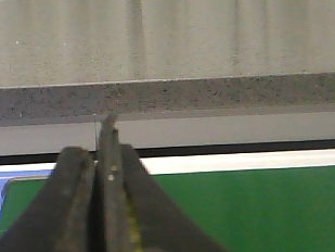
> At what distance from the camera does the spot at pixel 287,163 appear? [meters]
Approximately 0.635 meters
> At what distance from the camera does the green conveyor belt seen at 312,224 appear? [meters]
Approximately 0.404 meters
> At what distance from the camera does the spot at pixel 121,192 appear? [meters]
Approximately 0.095 meters
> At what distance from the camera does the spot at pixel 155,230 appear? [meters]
Approximately 0.083 meters
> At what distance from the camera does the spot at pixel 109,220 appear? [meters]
Approximately 0.088 meters
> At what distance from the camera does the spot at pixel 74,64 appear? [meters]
Approximately 0.678 meters
